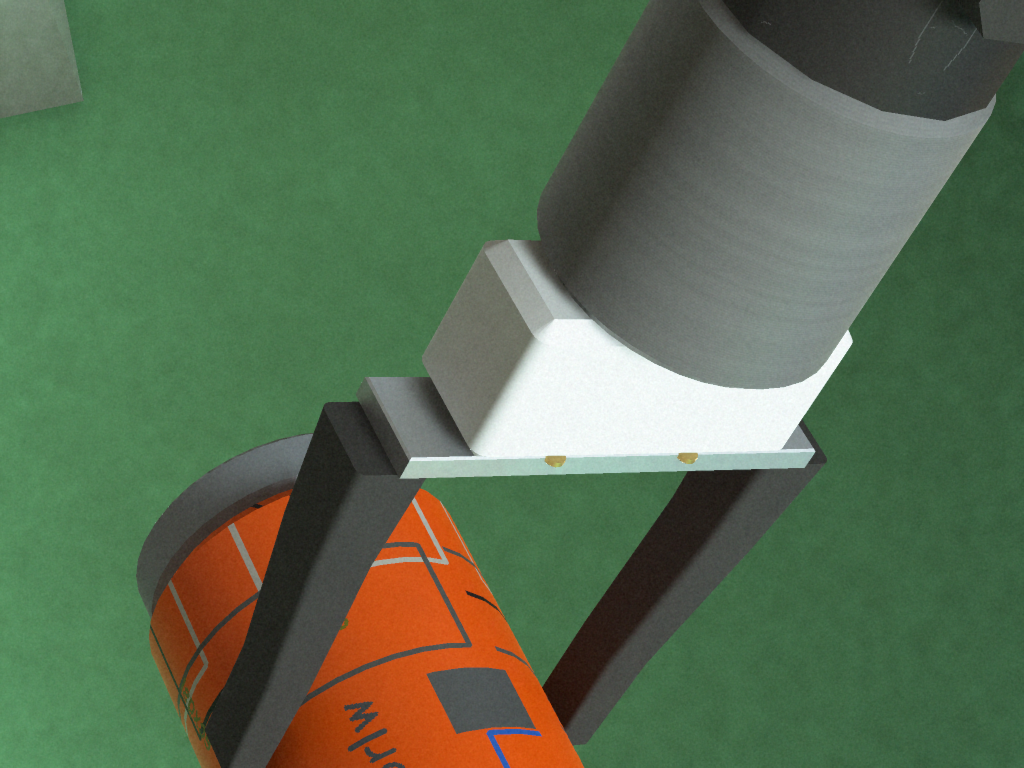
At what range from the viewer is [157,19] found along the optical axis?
6.367ft

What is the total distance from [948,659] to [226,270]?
1.683 ft

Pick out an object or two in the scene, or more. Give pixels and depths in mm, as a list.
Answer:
- jar (390,655): 653 mm

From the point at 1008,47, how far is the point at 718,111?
0.173 ft

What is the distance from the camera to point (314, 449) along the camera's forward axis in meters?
0.593

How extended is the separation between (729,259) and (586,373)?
0.043 metres

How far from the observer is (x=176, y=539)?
69.1 cm

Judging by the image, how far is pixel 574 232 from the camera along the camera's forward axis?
0.566 m

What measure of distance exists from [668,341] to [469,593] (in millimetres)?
136

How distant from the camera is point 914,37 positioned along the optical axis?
20.39 inches

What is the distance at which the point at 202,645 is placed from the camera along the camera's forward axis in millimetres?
674

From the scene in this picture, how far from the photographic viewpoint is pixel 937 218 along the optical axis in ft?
6.211

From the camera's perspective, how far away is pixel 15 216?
189.8 cm

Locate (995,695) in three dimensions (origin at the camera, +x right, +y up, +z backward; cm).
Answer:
(29.2, -18.8, -179.5)

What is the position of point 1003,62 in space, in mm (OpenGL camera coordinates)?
(88, 58, -534)

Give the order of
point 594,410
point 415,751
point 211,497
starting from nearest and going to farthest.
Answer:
point 594,410 → point 415,751 → point 211,497

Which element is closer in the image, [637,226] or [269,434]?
[637,226]

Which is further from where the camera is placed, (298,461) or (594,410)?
(298,461)
